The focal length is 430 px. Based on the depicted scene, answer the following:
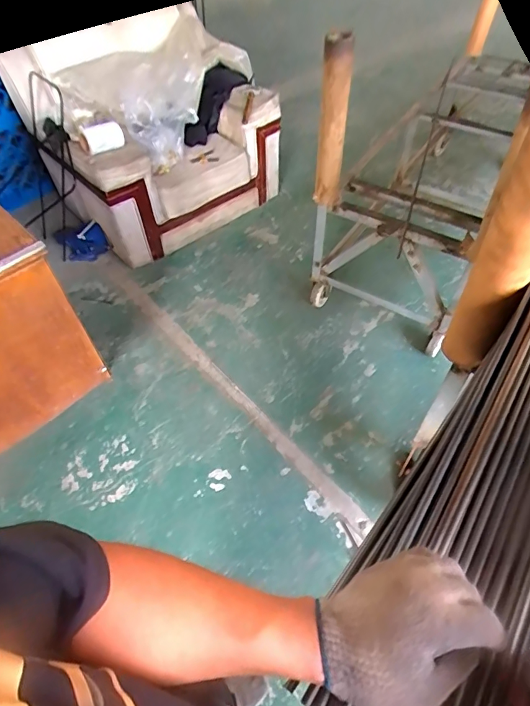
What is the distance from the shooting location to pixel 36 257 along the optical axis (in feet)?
3.864

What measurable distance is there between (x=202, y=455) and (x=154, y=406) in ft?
1.009

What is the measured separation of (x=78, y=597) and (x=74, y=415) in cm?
158.7

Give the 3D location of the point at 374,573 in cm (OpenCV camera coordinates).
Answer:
(10.0, 20.1, 39.1)

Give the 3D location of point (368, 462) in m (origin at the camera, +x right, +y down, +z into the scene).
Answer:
(0.380, 0.402, 1.577)

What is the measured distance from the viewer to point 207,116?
206.4 cm

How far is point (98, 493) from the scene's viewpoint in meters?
1.526

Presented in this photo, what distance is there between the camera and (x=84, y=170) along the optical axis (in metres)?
1.923

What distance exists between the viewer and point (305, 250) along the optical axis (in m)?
2.260

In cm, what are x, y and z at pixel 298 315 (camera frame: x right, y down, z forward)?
(15.5, -17.5, 200.3)

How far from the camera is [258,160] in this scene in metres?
2.310

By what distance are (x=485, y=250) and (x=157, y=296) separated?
1695mm

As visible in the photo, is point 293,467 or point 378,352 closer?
point 293,467

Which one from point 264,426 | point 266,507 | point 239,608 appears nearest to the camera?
point 239,608

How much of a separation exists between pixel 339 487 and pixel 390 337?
737 millimetres

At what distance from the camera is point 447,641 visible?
1.098ft

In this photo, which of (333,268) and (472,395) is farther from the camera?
(333,268)

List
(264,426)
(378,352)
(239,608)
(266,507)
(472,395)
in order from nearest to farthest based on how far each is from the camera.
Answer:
(239,608), (472,395), (266,507), (264,426), (378,352)

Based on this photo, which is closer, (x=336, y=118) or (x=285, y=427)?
(x=336, y=118)

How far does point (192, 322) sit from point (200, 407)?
1.608ft

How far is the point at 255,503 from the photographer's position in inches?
58.89

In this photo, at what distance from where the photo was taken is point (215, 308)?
2051mm

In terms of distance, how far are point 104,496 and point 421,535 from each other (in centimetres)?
133.4
